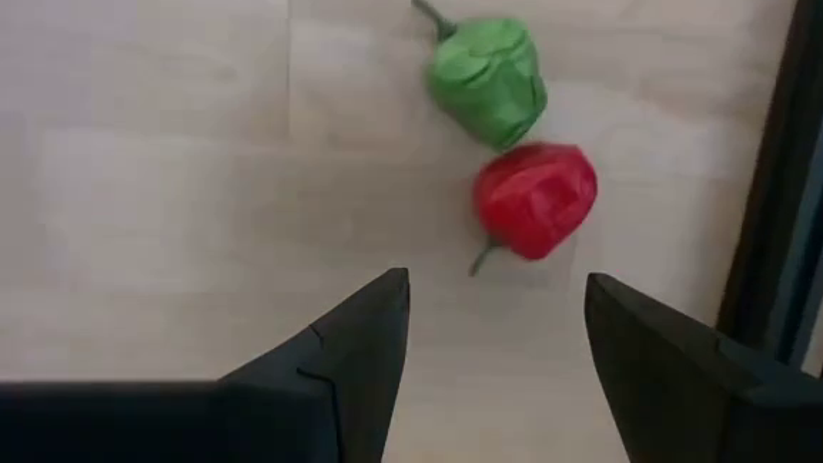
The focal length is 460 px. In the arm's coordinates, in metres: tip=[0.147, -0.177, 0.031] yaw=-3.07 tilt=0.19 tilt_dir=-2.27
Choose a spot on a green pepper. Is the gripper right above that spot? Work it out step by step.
Green pepper: pixel (489, 79)
Where the gripper would land: (477, 241)
Offset right in the image ≈ -0.001 m
Offset up in the image ≈ 0.048 m
Image right, in the arm's axes = (cos(yaw), sin(yaw)) = (cos(-3.07), sin(-3.07)) = (-0.997, -0.072)
Image up, in the arm's axes = (-sin(yaw), cos(yaw)) = (0.072, -0.997)
Move = offset right × image right + offset up × image up = -0.001 × (-0.997, -0.072) + 0.048 × (0.072, -0.997) = (0.004, -0.048) m
Target = tip + move = (0.147, -0.177) + (0.004, -0.048) = (0.151, -0.225) m
Length of the move = √(0.004² + (-0.048)²) = 0.048 m
Lined up (within 0.02 m)? 0.048 ≥ 0.02, so no
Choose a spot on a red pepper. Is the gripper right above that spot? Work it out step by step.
Red pepper: pixel (535, 200)
Where the gripper would land: (477, 241)
Offset right in the image ≈ 0.012 m
Offset up in the image ≈ 0.016 m
Image right, in the arm's axes = (cos(yaw), sin(yaw)) = (cos(-3.07), sin(-3.07)) = (-0.997, -0.072)
Image up, in the arm's axes = (-sin(yaw), cos(yaw)) = (0.072, -0.997)
Move = offset right × image right + offset up × image up = 0.012 × (-0.997, -0.072) + 0.016 × (0.072, -0.997) = (-0.011, -0.017) m
Target = tip + move = (0.147, -0.177) + (-0.011, -0.017) = (0.136, -0.194) m
Length of the move = √((-0.011)² + (-0.017)²) = 0.02025 m
Lined up (within 0.02 m)? 0.02025 ≥ 0.02, so no
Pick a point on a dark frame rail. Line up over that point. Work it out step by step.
Dark frame rail: pixel (799, 164)
Where the gripper would land: (477, 241)
Offset right in the image ≈ 0.102 m
Offset up in the image ≈ 0.023 m
Image right, in the arm's axes = (cos(yaw), sin(yaw)) = (cos(-3.07), sin(-3.07)) = (-0.997, -0.072)
Image up, in the arm's axes = (-sin(yaw), cos(yaw)) = (0.072, -0.997)
Move = offset right × image right + offset up × image up = 0.102 × (-0.997, -0.072) + 0.023 × (0.072, -0.997) = (-0.100, -0.030) m
Target = tip + move = (0.147, -0.177) + (-0.100, -0.030) = (0.047, -0.207) m
Length of the move = √((-0.100)² + (-0.030)²) = 0.104 m
Lined up before the move (within 0.02 m)? 0.104 ≥ 0.02, so no
